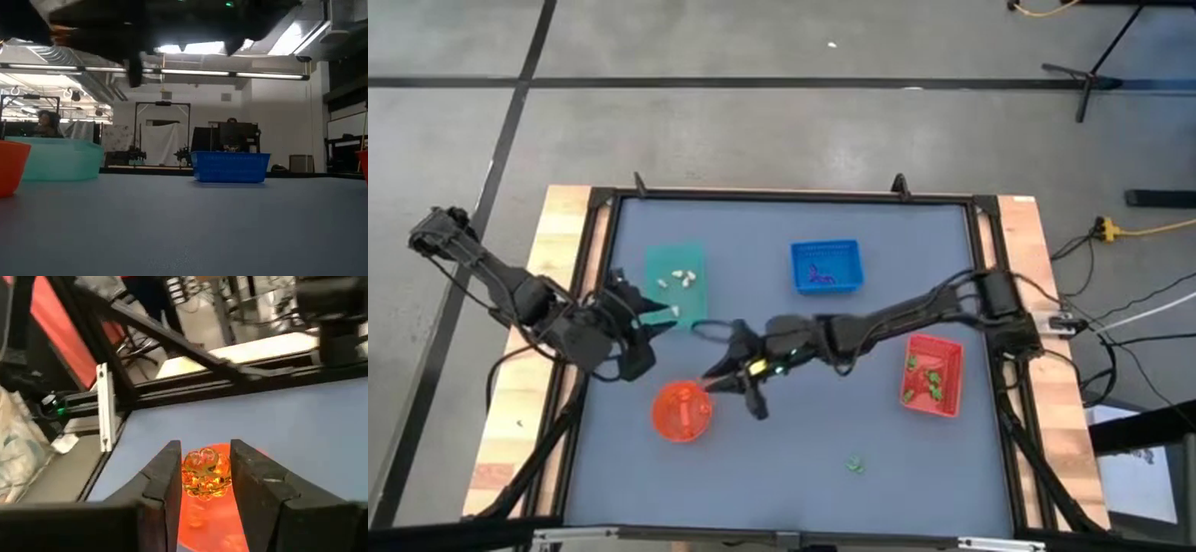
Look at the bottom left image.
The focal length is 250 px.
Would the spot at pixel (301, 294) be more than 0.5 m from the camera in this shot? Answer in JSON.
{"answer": false}
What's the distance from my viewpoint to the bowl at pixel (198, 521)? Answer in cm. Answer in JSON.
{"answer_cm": 25.9}
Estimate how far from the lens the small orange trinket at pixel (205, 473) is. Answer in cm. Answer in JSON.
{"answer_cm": 10.6}
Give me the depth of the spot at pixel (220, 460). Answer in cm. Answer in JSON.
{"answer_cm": 10.5}
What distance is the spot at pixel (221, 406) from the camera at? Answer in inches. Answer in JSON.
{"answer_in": 16.6}
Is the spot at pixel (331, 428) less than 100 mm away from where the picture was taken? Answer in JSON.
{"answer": false}
